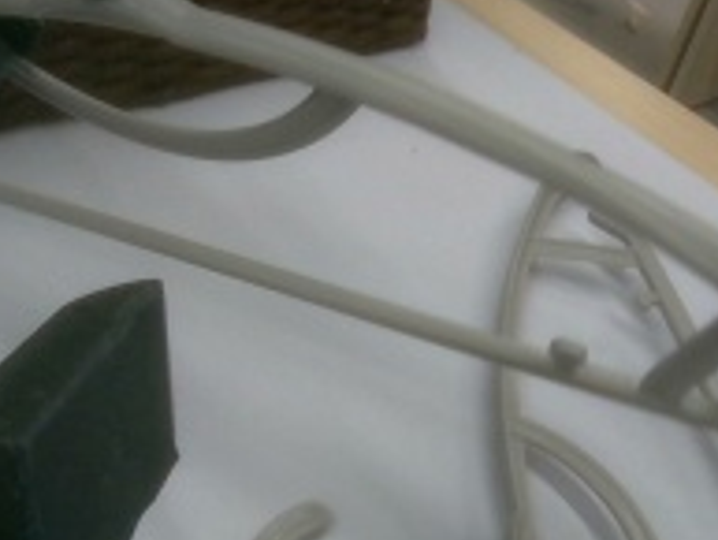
**Question:** The surface at (530, 80) vs the surface at (574, 307), which is nearer the lens?
**Answer:** surface at (574, 307)

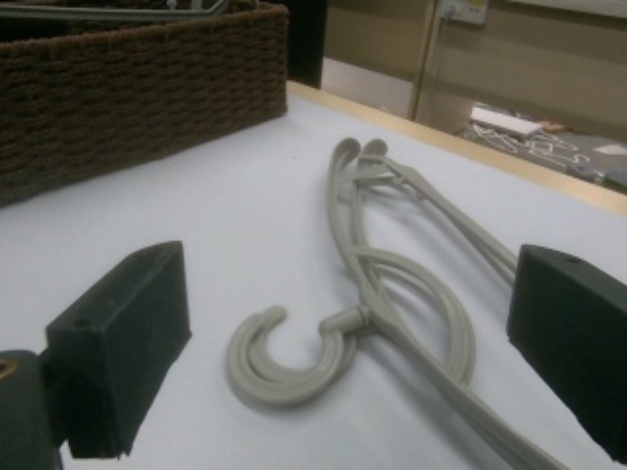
**Question:** The surface at (343, 357) vs the surface at (32, 96), which is nearer the lens?
**Answer:** surface at (343, 357)

